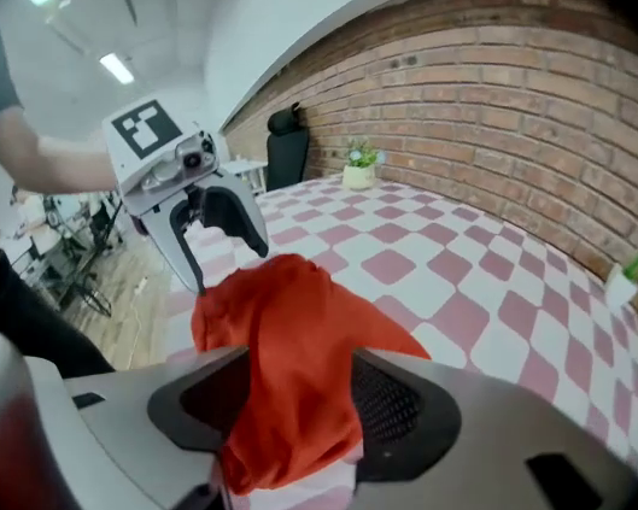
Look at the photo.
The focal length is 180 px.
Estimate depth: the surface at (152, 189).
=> About 12.5 cm
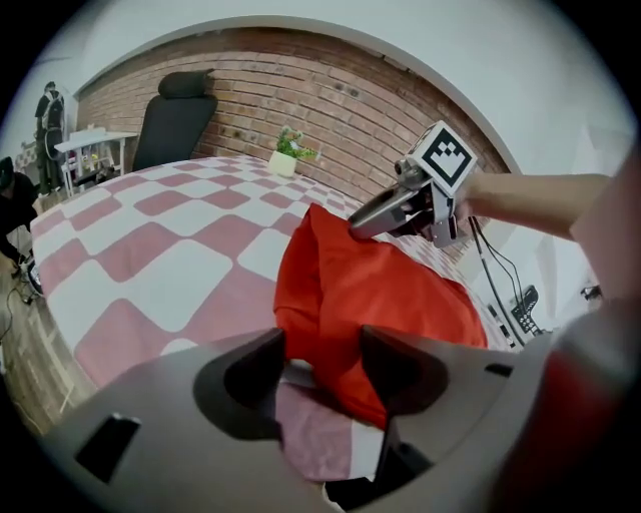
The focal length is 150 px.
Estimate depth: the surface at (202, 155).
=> About 62.1 cm
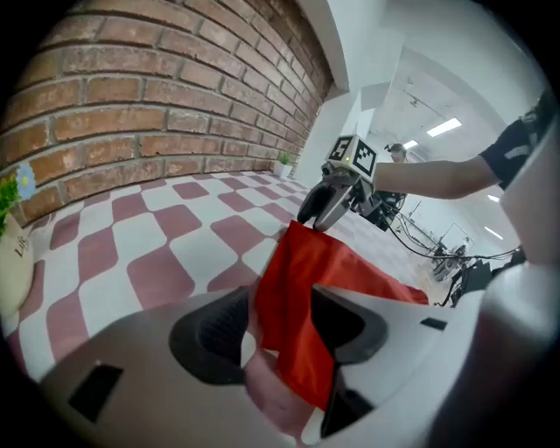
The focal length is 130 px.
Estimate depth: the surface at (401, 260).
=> About 40.1 cm
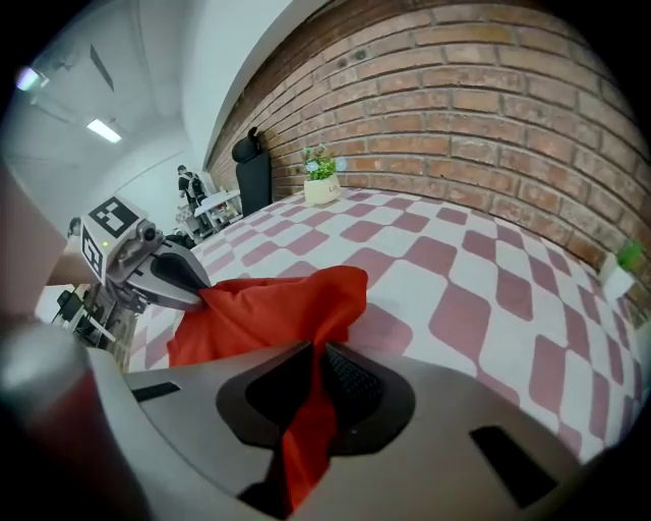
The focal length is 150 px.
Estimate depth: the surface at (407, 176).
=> About 38.4 cm
